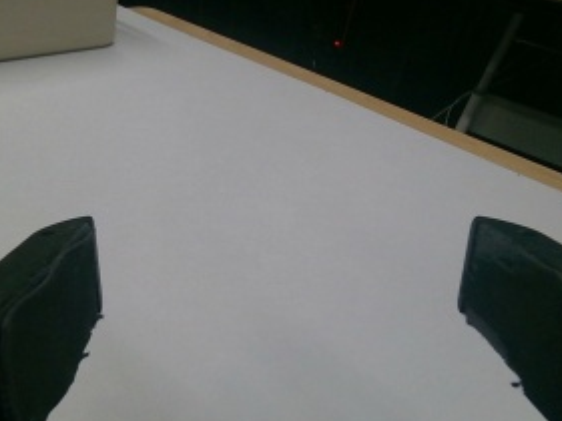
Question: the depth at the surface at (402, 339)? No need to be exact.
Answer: It's about 9 in away.

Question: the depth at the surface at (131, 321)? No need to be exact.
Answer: It's about 7 in away.

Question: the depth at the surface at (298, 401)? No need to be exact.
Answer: It's about 7 in away.

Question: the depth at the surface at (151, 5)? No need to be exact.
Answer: It's about 57 in away.

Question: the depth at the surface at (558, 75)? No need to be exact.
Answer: It's about 58 in away.

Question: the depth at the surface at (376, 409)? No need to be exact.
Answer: It's about 7 in away.

